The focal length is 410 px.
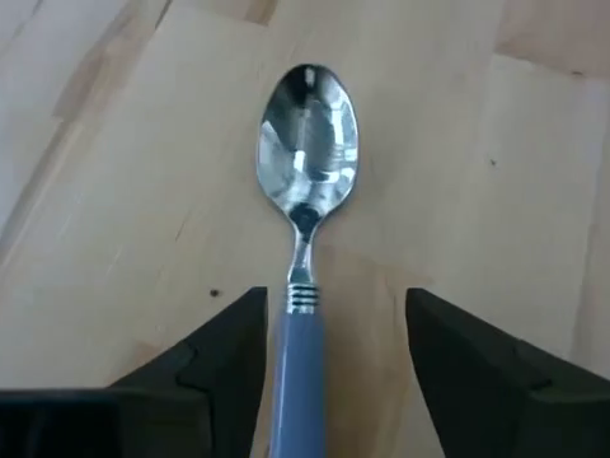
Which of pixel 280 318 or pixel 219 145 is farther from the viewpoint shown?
pixel 219 145

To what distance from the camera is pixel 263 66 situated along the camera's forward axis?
0.16 meters

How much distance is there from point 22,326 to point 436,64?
0.568 ft

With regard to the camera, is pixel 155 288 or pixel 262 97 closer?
pixel 155 288

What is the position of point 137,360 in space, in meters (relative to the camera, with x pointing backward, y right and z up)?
(-0.128, -0.053, -0.041)

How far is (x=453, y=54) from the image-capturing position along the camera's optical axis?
0.520 feet

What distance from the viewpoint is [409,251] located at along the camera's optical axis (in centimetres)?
13.5

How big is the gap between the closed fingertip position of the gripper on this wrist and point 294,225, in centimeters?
3.5

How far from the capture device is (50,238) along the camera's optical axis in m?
0.14

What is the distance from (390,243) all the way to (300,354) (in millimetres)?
47

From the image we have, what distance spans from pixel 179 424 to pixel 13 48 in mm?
188

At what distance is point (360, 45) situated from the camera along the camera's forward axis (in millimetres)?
162

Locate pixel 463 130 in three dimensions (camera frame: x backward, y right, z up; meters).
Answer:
(-0.148, 0.057, 0.035)

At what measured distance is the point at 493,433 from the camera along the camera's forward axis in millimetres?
67

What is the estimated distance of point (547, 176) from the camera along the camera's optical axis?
14.1cm

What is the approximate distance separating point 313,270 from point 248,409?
0.06 m

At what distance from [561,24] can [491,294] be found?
0.11 m

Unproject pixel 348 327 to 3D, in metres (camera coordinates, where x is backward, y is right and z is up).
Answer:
(-0.128, 0.014, -0.031)

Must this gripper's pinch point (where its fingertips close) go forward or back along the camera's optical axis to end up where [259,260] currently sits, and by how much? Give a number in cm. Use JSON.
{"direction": "forward", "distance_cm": 2.7}

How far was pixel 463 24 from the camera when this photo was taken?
0.16m

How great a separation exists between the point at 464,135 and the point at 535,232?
4.1 cm

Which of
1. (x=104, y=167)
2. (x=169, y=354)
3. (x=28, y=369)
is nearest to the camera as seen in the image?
(x=169, y=354)

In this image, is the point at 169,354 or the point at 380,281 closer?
the point at 169,354

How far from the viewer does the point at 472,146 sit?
0.15m

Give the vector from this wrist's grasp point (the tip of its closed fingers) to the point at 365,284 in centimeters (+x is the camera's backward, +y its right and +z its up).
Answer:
(-2.3, 1.0, 0.2)

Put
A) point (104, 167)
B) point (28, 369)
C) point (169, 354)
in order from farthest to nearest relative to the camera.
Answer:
point (104, 167), point (28, 369), point (169, 354)

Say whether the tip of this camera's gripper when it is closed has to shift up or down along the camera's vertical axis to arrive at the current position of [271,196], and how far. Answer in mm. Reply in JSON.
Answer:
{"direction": "up", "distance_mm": 31}
